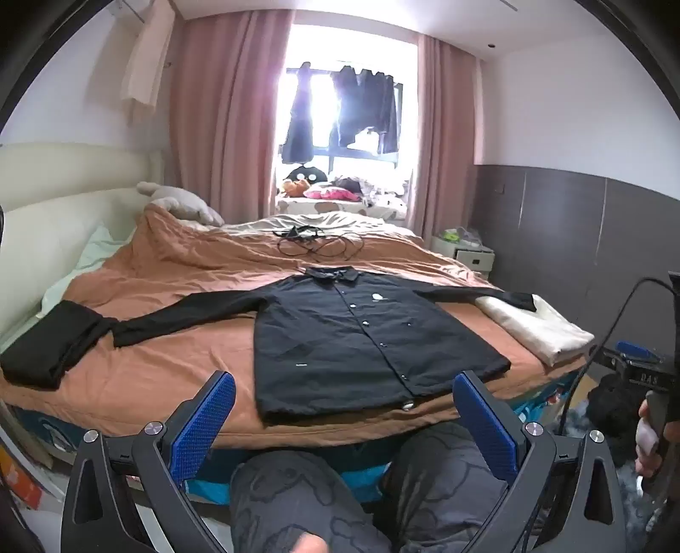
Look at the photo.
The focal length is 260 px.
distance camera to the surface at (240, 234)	1291 millimetres
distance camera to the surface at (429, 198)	1966 millimetres
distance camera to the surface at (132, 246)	915 millimetres
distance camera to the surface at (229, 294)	678 millimetres
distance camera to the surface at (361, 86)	1858 millimetres
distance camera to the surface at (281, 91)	1495 millimetres
